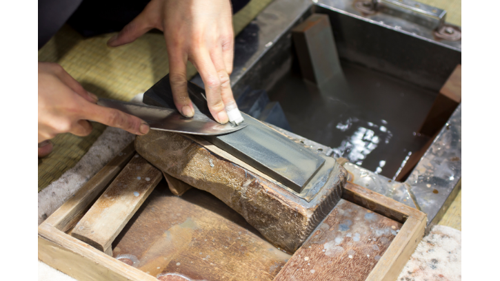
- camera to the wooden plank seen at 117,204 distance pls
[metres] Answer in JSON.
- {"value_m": 0.685}
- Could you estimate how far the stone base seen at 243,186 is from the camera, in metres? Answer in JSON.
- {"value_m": 0.661}
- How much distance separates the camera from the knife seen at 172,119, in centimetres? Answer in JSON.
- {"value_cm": 68.5}
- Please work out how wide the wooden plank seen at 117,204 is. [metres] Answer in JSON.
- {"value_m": 0.040}
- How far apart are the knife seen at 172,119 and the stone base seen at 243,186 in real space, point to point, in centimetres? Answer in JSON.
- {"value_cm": 11.0}
